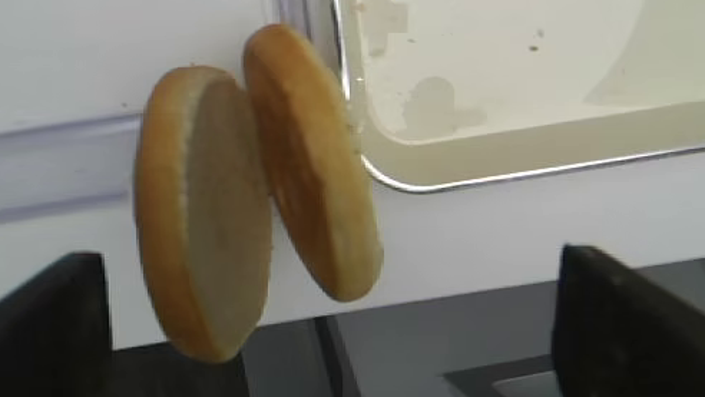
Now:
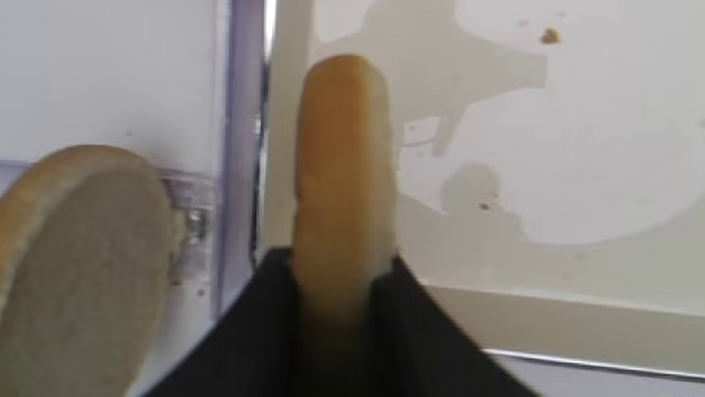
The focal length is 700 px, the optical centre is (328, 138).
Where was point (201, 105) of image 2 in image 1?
[254, 21]
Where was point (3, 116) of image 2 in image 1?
[64, 81]
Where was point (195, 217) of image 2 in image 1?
hidden
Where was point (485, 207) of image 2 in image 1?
[527, 48]
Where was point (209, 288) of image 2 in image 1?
hidden
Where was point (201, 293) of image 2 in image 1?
hidden
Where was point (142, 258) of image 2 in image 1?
[246, 169]
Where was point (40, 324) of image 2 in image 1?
[208, 223]
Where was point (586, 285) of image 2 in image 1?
[625, 95]
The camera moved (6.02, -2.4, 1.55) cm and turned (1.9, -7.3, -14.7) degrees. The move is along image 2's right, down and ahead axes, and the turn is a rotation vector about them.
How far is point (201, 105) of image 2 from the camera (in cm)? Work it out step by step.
Match in image 1: (254, 21)
Lens distortion: small
Without the rotation = (254, 21) rotated by (-1.9, 7.3, 14.7) degrees = (372, 41)
Disparity in x = 372 − 201 = 171 px
Pixels from centre = 372 − 328 = 44 px
Depth = (focal length × move right − pixels from centre × move ahead) / disparity = (700 × 6.02 − 44 × 1.55) / 171 = (4214 − 68.2) / 171 = 4145.8 / 171 = 24.2 cm
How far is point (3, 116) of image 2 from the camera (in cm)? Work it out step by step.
Match in image 1: (64, 81)
Lens distortion: small
Without the rotation = (64, 81) rotated by (-1.9, 7.3, 14.7) degrees = (180, 54)
Disparity in x = 180 − 3 = 177 px
Pixels from centre = 180 − 328 = -148 px
Depth = (focal length × move right − pixels from centre × move ahead) / disparity = (700 × 6.02 − (-148) × 1.55) / 177 = (4214 − (-229.4)) / 177 = 4443.4 / 177 = 25.1 cm
